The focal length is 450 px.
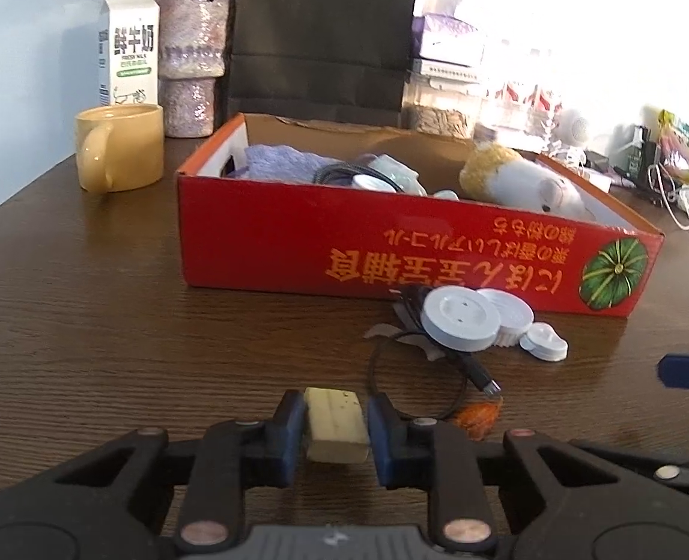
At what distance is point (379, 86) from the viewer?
606mm

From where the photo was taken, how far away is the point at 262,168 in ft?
1.015

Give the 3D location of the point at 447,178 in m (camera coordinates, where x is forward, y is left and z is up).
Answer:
(0.467, -0.111, 0.109)

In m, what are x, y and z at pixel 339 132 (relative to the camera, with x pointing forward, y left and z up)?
(0.436, 0.005, 0.149)

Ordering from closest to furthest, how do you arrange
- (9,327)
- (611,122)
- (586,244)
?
(9,327) → (586,244) → (611,122)

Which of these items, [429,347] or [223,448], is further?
[429,347]

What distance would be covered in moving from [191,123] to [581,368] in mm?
594

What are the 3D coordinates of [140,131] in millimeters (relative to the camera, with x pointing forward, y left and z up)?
(385, 196, 144)

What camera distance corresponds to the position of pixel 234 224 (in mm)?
240

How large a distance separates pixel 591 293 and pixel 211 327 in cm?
25.0

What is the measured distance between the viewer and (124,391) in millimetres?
183

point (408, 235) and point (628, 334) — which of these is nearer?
point (408, 235)

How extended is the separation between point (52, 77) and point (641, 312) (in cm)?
91.6

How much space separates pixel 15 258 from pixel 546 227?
14.50 inches

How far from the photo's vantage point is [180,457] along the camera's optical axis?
0.287 ft

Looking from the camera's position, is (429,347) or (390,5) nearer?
(429,347)

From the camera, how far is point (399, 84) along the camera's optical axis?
0.606 m

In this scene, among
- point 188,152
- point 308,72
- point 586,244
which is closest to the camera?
point 586,244

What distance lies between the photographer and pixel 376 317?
10.19 inches

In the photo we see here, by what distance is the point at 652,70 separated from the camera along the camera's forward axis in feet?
2.353

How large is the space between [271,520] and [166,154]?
50.9 cm

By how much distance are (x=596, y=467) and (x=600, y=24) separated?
923mm

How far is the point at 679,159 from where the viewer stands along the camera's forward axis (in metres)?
0.780
